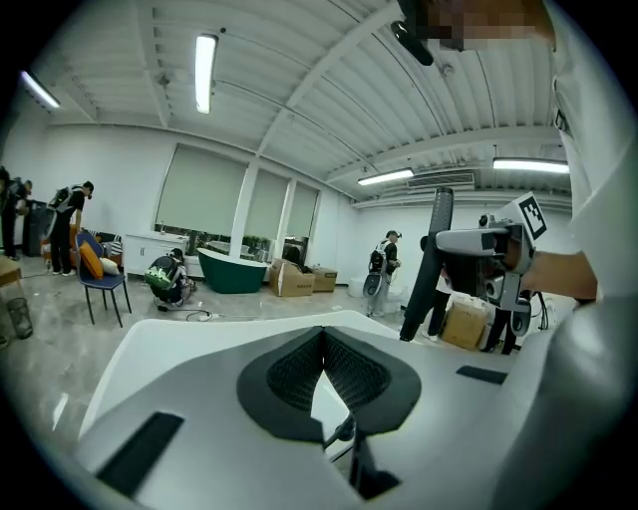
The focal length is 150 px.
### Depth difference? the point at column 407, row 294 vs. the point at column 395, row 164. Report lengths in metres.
0.64 meters.

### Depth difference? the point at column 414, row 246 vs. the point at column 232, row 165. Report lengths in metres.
0.56 meters.

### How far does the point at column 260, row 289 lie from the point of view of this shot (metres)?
2.79 meters.

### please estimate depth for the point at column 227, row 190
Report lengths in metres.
2.57 meters.

